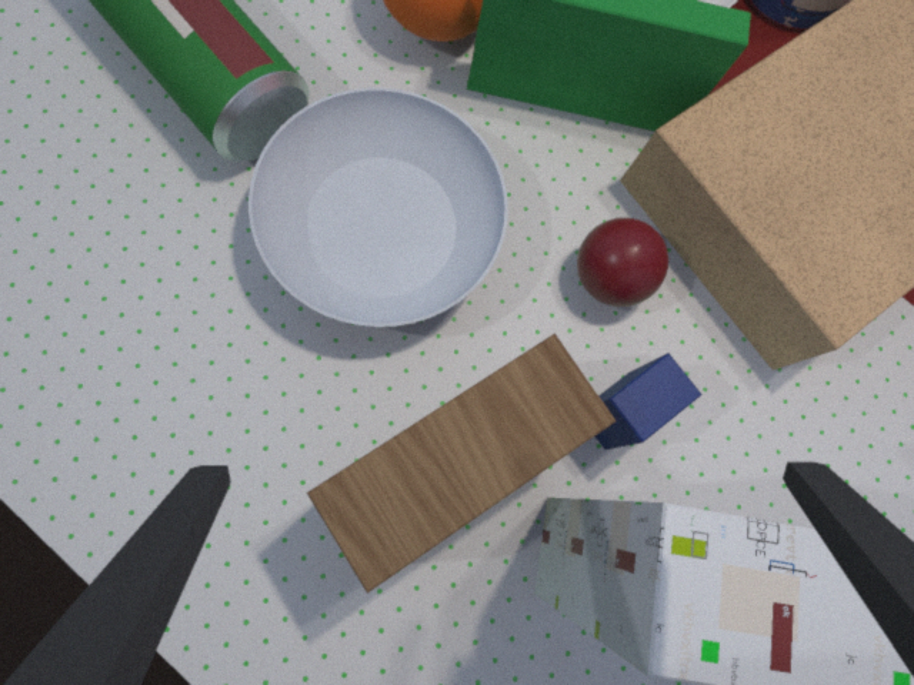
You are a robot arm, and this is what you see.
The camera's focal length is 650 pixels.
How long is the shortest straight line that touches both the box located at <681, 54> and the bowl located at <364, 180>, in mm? about 36 mm
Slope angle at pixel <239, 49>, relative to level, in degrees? about 15 deg
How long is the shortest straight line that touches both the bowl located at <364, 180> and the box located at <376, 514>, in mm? about 37 mm
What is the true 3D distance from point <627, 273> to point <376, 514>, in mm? about 155 mm
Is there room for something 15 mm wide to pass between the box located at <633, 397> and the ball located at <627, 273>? yes
